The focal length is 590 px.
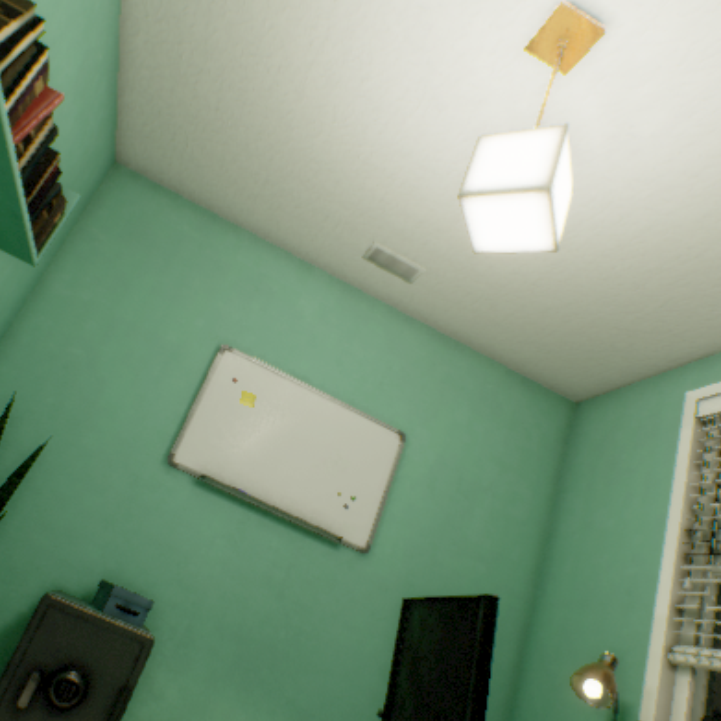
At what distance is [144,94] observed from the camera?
94.6 inches

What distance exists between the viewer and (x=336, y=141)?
2343 mm

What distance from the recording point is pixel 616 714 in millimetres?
2252

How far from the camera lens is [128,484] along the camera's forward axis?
2.34 meters

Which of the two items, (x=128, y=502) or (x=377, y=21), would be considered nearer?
(x=377, y=21)

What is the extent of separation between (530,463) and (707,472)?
82 centimetres

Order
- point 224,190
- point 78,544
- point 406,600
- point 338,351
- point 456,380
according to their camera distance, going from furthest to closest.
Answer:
point 456,380, point 338,351, point 224,190, point 78,544, point 406,600

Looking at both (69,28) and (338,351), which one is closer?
(69,28)

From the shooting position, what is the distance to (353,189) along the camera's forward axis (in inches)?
99.7

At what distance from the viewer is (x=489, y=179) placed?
57.4 inches

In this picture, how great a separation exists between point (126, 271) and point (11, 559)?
52.9 inches

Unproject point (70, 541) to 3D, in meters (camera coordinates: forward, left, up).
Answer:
(2.17, 1.16, -0.73)

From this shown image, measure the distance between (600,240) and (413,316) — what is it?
102 cm

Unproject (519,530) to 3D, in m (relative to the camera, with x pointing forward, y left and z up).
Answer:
(3.04, -0.77, -0.86)

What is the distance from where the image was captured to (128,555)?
7.36 ft

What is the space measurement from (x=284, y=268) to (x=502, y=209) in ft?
5.56

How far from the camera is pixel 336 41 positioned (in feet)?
6.55

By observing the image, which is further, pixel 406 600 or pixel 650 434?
pixel 650 434

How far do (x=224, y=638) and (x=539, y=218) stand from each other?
1942 mm

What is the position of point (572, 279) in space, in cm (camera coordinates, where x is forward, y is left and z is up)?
(263, -85, 32)

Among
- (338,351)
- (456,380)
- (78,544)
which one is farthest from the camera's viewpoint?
(456,380)

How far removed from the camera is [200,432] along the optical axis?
8.28ft

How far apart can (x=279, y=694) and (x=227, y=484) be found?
0.89 m
